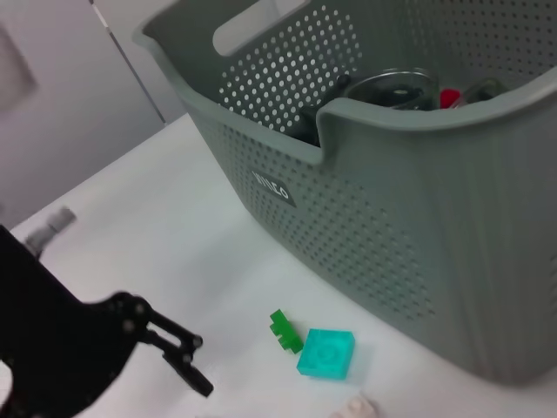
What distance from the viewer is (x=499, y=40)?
0.464 m

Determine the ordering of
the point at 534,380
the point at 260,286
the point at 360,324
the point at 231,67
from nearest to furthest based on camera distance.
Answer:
the point at 534,380
the point at 360,324
the point at 260,286
the point at 231,67

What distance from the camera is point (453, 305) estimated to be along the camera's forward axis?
0.263 meters

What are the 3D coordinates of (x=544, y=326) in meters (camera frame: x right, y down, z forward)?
(0.129, 0.057, 0.265)

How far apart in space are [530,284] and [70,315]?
0.742ft

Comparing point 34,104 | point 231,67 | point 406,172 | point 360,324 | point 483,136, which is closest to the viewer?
point 483,136

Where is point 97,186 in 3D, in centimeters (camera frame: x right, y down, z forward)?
(-24.3, -3.3, 69.2)

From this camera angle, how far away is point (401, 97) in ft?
1.546

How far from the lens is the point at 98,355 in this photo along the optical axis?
28.5 centimetres

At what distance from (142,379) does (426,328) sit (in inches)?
9.05

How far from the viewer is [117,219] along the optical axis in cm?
60.8

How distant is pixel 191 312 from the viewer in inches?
17.72

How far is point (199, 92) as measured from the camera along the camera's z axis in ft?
1.567

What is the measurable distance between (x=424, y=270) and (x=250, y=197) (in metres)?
0.209

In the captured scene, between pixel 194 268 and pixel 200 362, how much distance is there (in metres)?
0.108

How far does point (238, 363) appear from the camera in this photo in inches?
15.36

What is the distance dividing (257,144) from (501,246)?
0.158 m

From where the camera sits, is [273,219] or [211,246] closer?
[273,219]

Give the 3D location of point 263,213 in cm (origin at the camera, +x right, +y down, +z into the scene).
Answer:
(-1.7, 0.2, 43.6)

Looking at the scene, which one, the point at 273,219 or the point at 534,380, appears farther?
the point at 273,219

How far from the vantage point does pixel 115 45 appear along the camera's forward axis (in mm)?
791

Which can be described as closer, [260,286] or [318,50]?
[260,286]

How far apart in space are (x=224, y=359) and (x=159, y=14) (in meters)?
0.281
